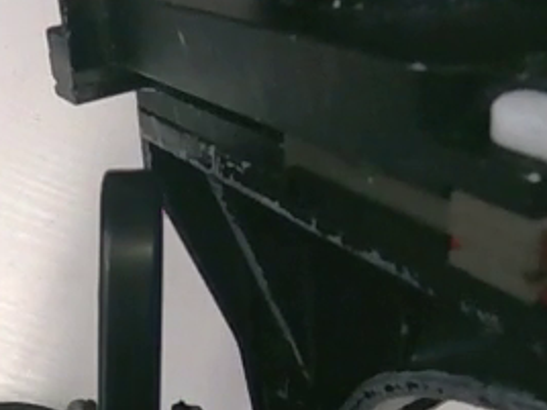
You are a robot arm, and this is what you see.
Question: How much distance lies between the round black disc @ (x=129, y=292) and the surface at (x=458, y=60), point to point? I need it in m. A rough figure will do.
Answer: The distance is about 0.05 m.

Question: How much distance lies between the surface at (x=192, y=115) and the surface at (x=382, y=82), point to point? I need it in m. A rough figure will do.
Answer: The distance is about 0.05 m.

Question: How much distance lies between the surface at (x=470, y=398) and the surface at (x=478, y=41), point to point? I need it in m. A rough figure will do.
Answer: The distance is about 0.04 m.

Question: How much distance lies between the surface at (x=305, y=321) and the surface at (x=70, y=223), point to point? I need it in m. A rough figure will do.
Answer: The distance is about 0.27 m.

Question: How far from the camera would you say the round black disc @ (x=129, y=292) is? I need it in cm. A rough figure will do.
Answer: The round black disc @ (x=129, y=292) sits about 11 cm away.

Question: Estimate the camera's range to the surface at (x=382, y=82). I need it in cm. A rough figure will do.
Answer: 8 cm or so.

